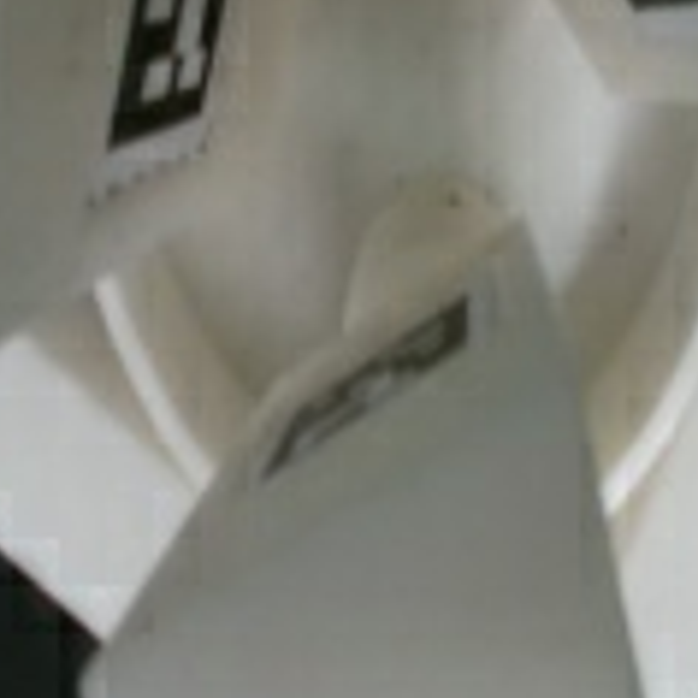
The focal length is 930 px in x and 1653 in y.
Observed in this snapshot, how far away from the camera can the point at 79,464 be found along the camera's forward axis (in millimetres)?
145

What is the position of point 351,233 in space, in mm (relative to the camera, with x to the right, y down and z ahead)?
(1, -11, 158)

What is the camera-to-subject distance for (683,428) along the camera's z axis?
0.444ft

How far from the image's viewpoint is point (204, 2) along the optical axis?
106 millimetres

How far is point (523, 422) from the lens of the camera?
0.061 metres

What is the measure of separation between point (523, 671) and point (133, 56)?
2.12 inches

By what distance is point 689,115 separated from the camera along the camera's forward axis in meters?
0.146

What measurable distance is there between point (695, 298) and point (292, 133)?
6.6cm

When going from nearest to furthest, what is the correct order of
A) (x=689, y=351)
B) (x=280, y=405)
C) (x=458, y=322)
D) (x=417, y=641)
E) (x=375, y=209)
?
(x=417, y=641), (x=458, y=322), (x=280, y=405), (x=689, y=351), (x=375, y=209)

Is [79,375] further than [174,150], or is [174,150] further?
[79,375]

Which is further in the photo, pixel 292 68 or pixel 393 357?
pixel 292 68

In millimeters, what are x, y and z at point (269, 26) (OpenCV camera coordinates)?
(-11, -25, 128)

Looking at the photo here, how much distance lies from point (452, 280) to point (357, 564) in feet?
0.171

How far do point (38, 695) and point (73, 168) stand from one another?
0.115m

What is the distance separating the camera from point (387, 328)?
113 millimetres

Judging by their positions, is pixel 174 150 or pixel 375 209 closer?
pixel 174 150

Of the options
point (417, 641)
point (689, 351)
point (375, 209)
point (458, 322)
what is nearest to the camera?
point (417, 641)

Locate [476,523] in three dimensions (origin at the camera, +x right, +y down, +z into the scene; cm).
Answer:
(0.9, 0.7, 6.3)

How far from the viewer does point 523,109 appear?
0.151 metres

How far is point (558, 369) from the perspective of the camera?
0.062 m

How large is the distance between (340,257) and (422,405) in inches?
3.37

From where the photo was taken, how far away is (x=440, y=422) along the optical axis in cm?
6.7
